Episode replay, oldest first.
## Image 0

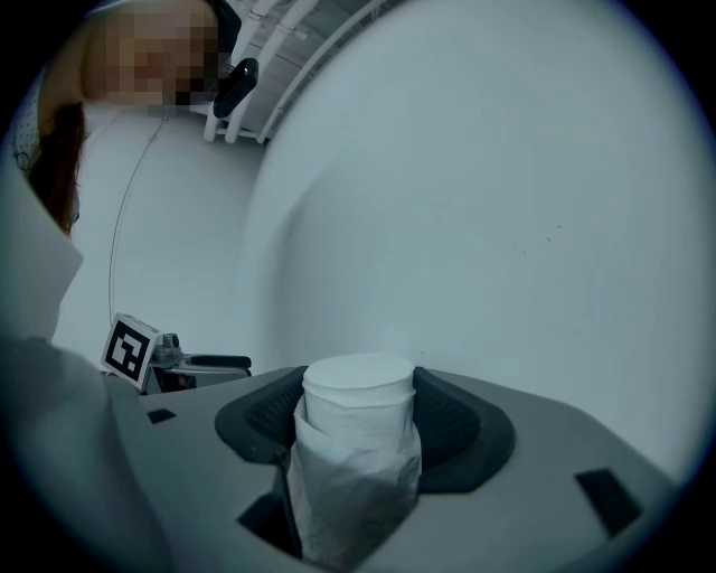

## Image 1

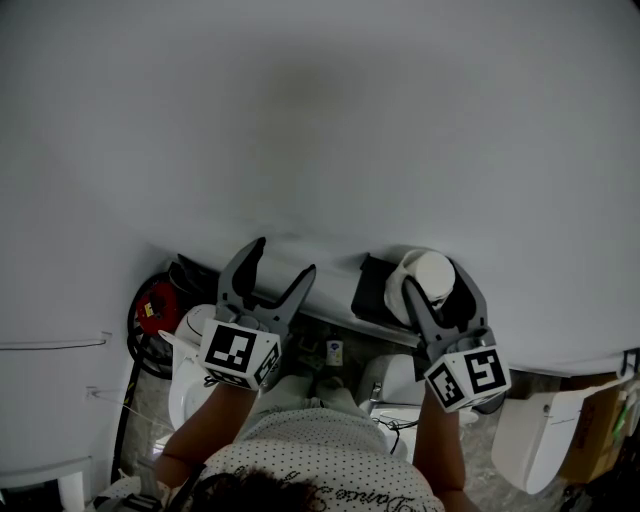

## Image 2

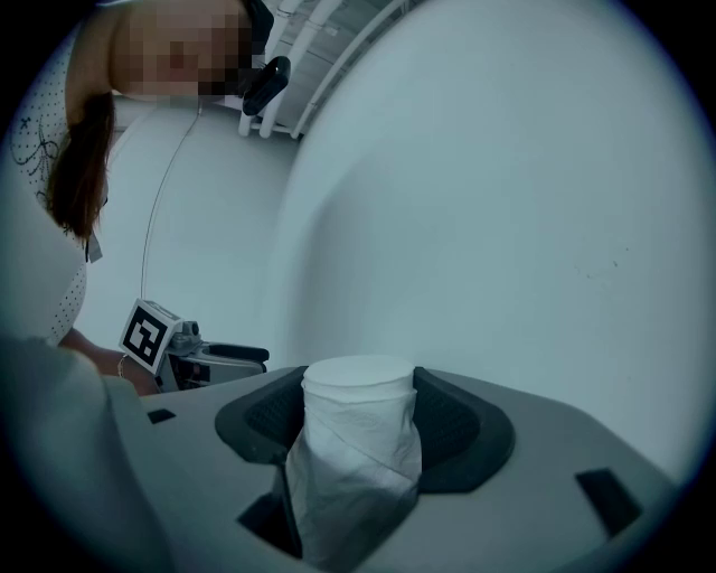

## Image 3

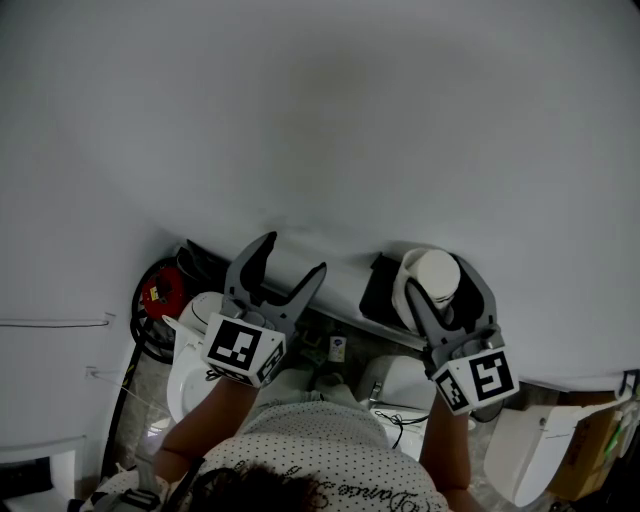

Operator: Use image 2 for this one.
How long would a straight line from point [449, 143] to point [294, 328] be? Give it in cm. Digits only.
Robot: 37.1
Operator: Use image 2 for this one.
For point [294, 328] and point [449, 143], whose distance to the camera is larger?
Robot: point [294, 328]
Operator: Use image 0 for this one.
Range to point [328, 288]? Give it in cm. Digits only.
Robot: 18.5
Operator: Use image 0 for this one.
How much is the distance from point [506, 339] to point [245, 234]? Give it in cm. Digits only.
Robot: 104.4
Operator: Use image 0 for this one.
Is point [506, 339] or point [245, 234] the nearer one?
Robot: point [506, 339]
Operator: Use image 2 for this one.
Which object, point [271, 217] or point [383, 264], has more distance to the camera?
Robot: point [271, 217]
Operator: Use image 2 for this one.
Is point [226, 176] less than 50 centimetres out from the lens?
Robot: no
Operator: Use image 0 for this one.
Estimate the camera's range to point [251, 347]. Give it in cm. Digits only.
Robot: 46.2
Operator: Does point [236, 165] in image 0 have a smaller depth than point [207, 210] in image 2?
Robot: no
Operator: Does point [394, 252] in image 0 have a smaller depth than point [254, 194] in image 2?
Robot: yes
